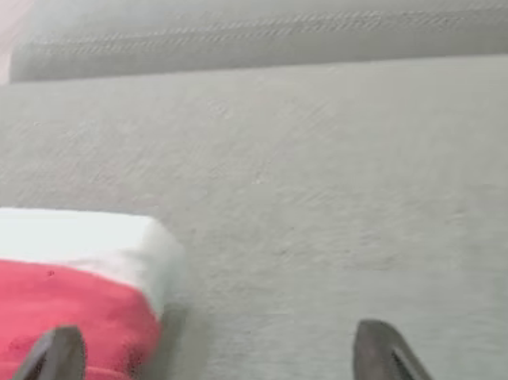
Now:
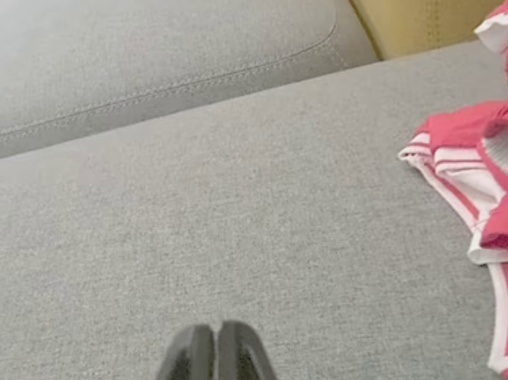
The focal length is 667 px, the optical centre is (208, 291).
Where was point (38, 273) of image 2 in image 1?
[253, 289]
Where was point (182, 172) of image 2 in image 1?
[468, 171]
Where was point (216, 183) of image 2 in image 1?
out of view
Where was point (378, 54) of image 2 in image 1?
out of view
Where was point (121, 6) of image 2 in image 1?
out of view
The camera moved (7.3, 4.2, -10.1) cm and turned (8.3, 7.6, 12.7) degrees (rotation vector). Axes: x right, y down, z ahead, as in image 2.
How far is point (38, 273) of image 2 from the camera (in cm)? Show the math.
In image 1: (253, 289)
Lens distortion: small
With the camera's turn undone = (253, 289) rotated by (-8.3, -7.6, -12.7) degrees = (174, 385)
Disparity in x = 174 - 38 = 136 px
Pixels from centre = 174 - 208 = -34 px
Depth = (focal length * move right - pixels from centre * move ahead) / disparity = (667 * 7.3 - (-34) * (-10.1)) / 136 = (4869.1 - 343.4) / 136 = 4525.7 / 136 = 33.3 cm
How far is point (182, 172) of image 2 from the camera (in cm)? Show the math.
In image 1: (468, 171)
Lens distortion: small
With the camera's turn undone = (468, 171) rotated by (-8.3, -7.6, -12.7) degrees = (347, 230)
Disparity in x = 347 - 182 = 165 px
Pixels from centre = 347 - 208 = 139 px
Depth = (focal length * move right - pixels from centre * move ahead) / disparity = (667 * 7.3 - 139 * (-10.1)) / 165 = (4869.1 - (-1403.9)) / 165 = 6273 / 165 = 38.0 cm
